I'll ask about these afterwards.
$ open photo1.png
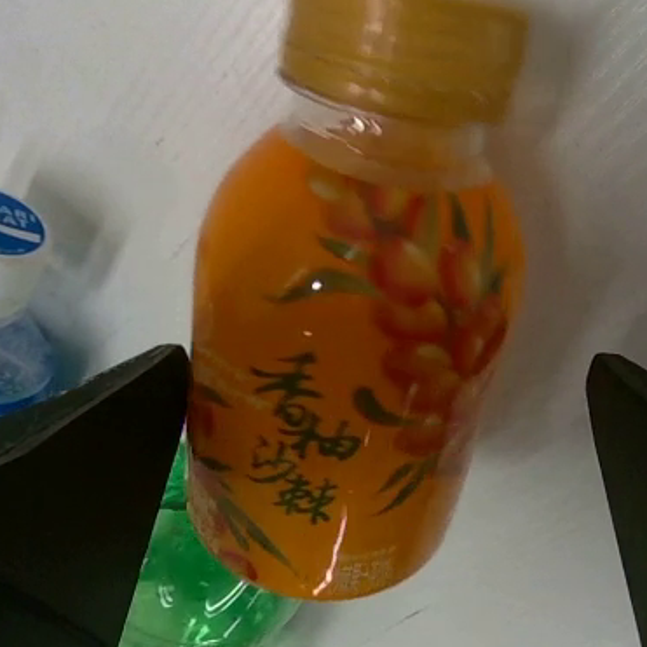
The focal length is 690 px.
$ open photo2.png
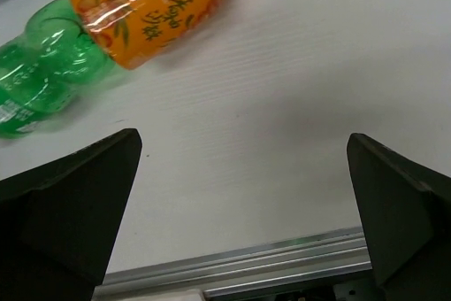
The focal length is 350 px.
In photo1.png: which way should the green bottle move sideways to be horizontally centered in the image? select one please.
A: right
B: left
A: right
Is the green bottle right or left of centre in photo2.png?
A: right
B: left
B: left
